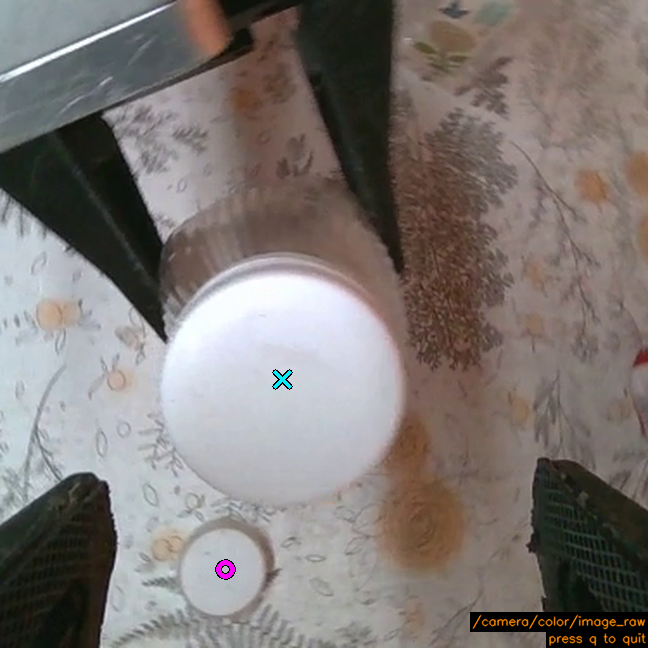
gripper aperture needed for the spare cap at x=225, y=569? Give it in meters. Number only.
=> 0.042
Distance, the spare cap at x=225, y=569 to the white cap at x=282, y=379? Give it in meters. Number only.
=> 0.231
